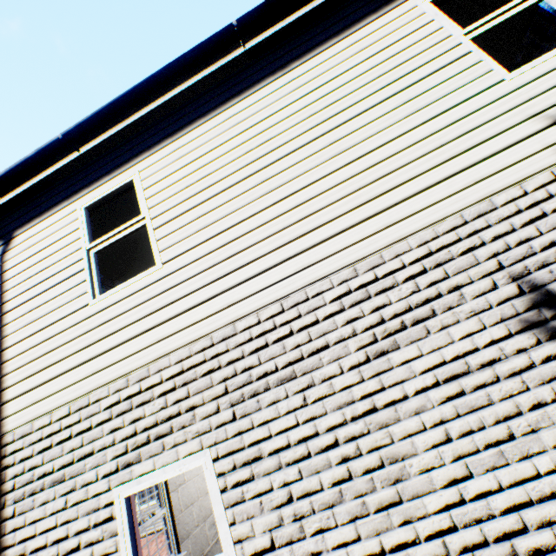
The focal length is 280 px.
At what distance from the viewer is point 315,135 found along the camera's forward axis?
3131 millimetres

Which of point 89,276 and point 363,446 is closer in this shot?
point 363,446

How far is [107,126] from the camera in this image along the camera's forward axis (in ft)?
12.5

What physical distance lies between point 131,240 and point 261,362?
469 cm

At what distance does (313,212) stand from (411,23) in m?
2.59

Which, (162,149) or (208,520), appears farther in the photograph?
(208,520)

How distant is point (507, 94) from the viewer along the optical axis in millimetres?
2643

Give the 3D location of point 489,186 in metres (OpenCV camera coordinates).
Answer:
(1.86, -0.80, 2.44)

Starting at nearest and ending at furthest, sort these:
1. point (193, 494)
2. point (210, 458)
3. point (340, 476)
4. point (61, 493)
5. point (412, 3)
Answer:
point (340, 476) → point (210, 458) → point (61, 493) → point (412, 3) → point (193, 494)

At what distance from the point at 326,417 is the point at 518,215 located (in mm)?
2309

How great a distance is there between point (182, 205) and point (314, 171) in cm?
162

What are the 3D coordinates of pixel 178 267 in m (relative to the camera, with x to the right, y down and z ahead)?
(-1.12, -0.12, 3.13)

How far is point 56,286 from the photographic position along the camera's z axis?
358cm

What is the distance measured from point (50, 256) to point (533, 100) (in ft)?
18.8

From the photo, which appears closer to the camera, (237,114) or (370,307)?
(370,307)

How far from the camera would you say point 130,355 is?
296cm

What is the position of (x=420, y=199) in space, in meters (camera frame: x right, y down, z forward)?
(1.32, -0.73, 2.58)

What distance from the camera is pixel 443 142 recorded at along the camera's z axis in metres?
2.68

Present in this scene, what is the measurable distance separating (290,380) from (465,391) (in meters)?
1.33

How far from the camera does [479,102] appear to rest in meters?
2.70

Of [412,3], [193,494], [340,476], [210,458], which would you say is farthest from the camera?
[193,494]

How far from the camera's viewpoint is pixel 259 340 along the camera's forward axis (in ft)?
8.59

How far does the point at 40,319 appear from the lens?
3.49 metres
